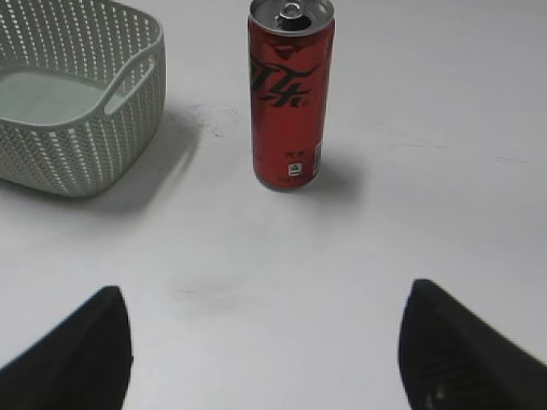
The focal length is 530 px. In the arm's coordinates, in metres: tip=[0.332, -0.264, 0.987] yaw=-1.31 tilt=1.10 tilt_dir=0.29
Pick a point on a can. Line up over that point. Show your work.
Can: pixel (291, 25)
Spot straight below the gripper: below the picture
Offset right in the picture ~ 0.015 m
Offset up in the picture ~ 0.235 m
Picture right, in the arm's axes = (cos(yaw), sin(yaw)) = (cos(-1.31), sin(-1.31)) = (0.258, -0.966)
Picture up, in the arm's axes = (-sin(yaw), cos(yaw)) = (0.966, 0.258)
Move = offset right * picture right + offset up * picture up = 0.015 * (0.258, -0.966) + 0.235 * (0.966, 0.258) = (0.231, 0.046) m
Target = tip + move = (0.332, -0.264) + (0.231, 0.046) = (0.563, -0.218) m
Length of the move = sqrt(0.231**2 + 0.046**2) = 0.236 m
Lined up before moving (within 0.02 m)? 0.236 >= 0.02, so no
